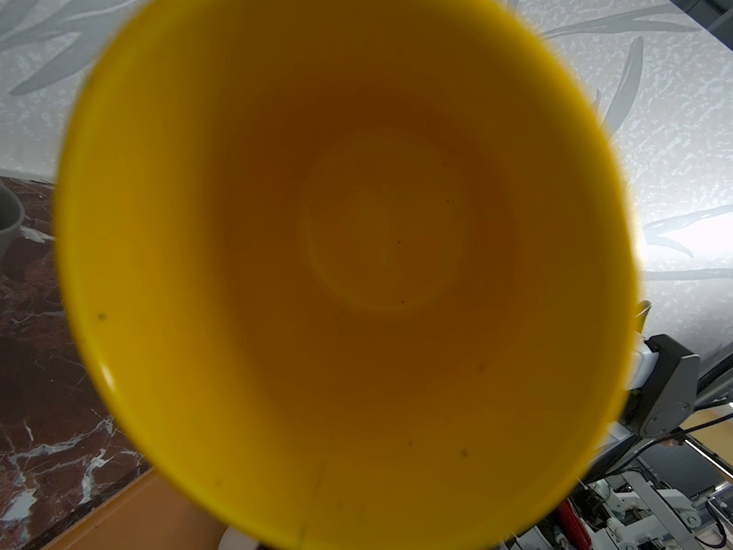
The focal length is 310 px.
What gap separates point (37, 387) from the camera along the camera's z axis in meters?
0.266

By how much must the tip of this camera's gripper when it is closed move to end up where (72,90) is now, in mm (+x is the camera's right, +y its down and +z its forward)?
(-413, -296, 321)

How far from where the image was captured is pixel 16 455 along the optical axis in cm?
22.9

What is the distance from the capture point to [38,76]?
377 mm

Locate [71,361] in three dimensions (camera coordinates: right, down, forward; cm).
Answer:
(-30.3, 8.3, 30.1)

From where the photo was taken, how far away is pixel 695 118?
63.3 cm

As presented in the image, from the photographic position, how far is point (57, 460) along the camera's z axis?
0.245 metres

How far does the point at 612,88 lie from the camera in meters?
0.655

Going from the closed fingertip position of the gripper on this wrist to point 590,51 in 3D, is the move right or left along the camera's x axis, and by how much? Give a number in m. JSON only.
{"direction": "right", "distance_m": 0.464}

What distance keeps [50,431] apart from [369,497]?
1.139 ft

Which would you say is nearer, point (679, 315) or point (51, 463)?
point (51, 463)

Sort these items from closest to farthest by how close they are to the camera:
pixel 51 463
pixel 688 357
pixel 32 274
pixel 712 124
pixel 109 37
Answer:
1. pixel 51 463
2. pixel 688 357
3. pixel 32 274
4. pixel 109 37
5. pixel 712 124

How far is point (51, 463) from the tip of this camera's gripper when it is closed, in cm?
30.9

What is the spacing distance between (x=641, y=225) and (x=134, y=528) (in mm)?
922

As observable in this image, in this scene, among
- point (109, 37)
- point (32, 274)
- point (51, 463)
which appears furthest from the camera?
point (109, 37)

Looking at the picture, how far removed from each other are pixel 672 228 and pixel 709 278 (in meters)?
0.117

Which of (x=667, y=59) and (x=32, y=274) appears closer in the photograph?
(x=32, y=274)

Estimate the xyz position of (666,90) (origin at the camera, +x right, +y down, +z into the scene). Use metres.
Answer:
(0.591, -0.341, 0.637)

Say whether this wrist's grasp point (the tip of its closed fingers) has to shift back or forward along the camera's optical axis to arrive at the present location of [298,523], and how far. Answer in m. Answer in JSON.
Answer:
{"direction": "back", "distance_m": 0.039}

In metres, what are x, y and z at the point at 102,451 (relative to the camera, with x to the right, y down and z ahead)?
(-0.244, 0.152, 0.272)

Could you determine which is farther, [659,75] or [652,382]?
[659,75]

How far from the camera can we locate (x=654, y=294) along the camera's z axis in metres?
0.678

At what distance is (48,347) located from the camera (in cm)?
29.3

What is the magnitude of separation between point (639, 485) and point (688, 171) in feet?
1.972

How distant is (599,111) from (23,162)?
1.025 metres

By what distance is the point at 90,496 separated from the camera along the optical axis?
9.67 inches

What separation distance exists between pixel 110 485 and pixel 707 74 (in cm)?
108.7
